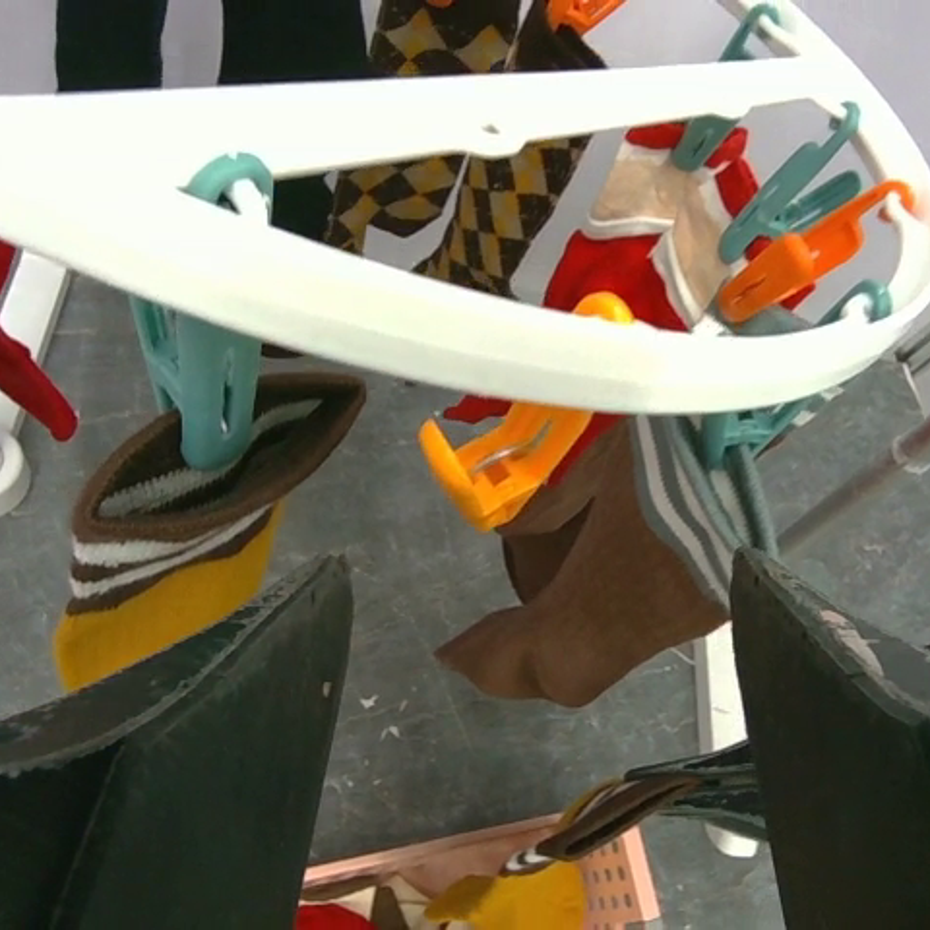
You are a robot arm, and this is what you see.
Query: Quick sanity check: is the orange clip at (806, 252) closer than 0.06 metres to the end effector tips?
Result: nope
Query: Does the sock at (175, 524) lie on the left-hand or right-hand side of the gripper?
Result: I'm going with left.
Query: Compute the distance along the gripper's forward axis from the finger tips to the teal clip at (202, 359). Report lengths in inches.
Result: About 1.1 inches, forward only.
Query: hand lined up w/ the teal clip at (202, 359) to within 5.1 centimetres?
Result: nope
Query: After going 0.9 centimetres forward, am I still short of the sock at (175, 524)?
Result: yep
